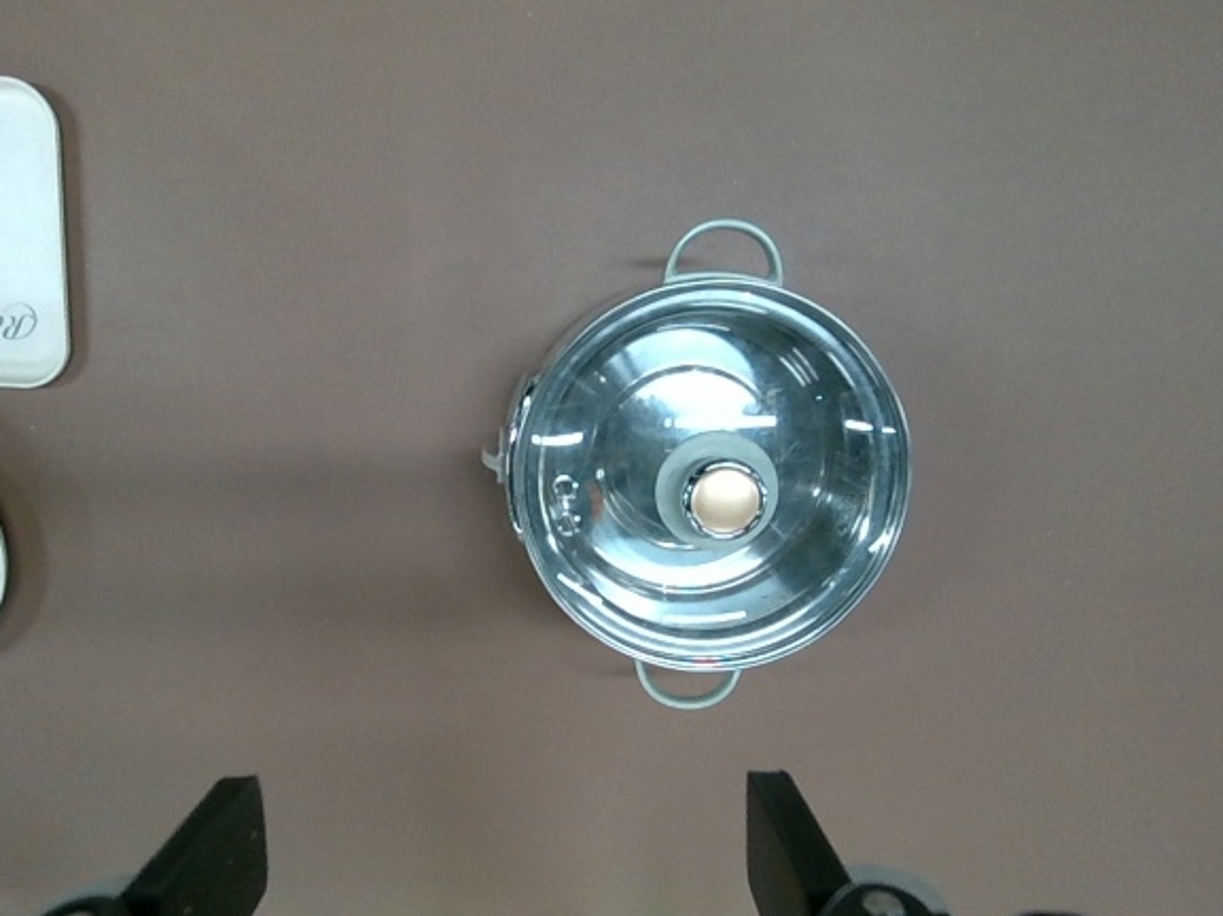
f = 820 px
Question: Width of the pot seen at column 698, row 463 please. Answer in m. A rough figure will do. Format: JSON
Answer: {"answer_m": 0.24}

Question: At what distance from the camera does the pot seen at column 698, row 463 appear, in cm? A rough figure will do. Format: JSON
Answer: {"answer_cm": 46}

